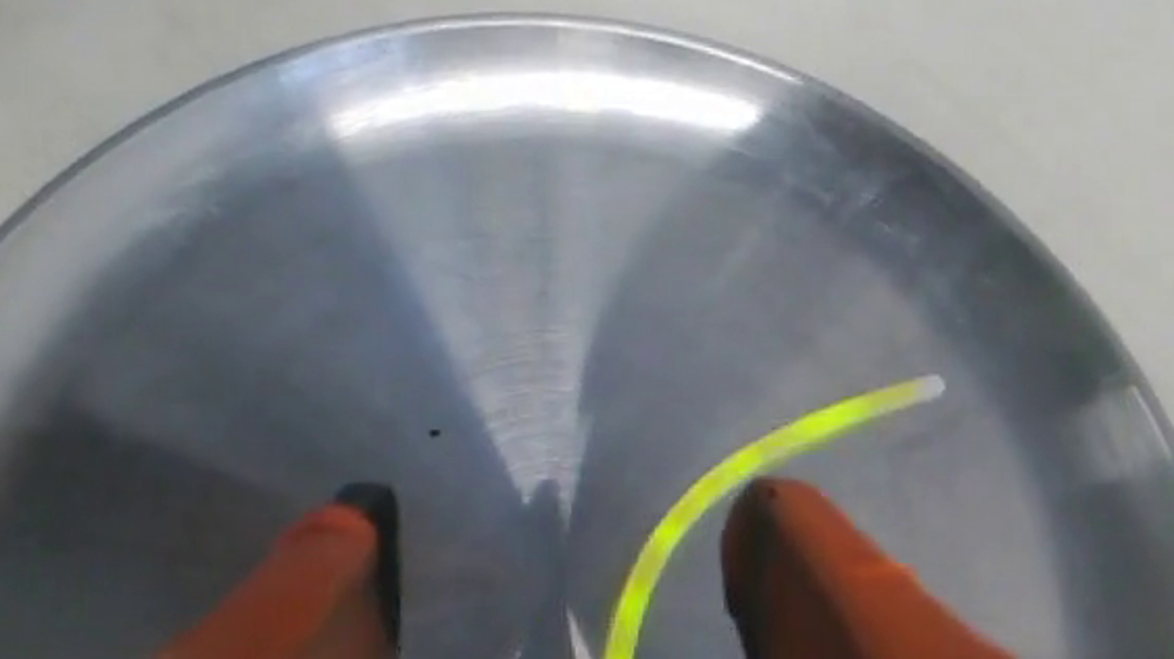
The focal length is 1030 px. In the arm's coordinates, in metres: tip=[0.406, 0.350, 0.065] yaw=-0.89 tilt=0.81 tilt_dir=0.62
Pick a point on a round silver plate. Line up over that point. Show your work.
Round silver plate: at (507, 267)
Going straight down, the gripper lands at: (543, 648)
Gap right in the image ≈ -0.011 m
Gap up in the image ≈ 0.081 m
Image right, in the arm's axes = (cos(yaw), sin(yaw)) = (cos(-0.89), sin(-0.89)) = (0.629, -0.777)
Image up, in the arm's axes = (-sin(yaw), cos(yaw)) = (0.777, 0.629)
Move = gap right × image right + gap up × image up = -0.011 × (0.629, -0.777) + 0.081 × (0.777, 0.629) = (0.056, 0.059) m
Target = tip + move = (0.406, 0.350) + (0.056, 0.059) = (0.462, 0.409) m
Distance to move = √(0.056² + 0.059²) = 0.081 m
Already lined up (within 0.02 m)? 0.081 ≥ 0.02, so no
